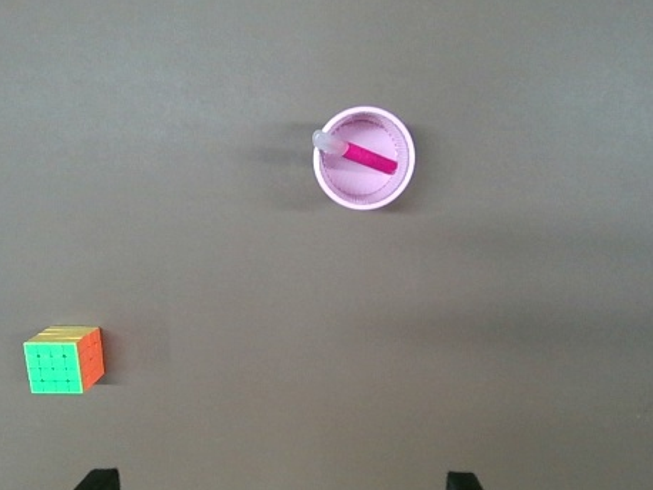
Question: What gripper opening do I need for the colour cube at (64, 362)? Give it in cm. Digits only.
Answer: 7.7

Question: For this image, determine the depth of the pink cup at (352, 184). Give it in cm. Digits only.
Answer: 58.3

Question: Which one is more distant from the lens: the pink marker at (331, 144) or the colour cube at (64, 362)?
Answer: colour cube

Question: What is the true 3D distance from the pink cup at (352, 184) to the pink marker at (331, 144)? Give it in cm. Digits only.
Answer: 10.8

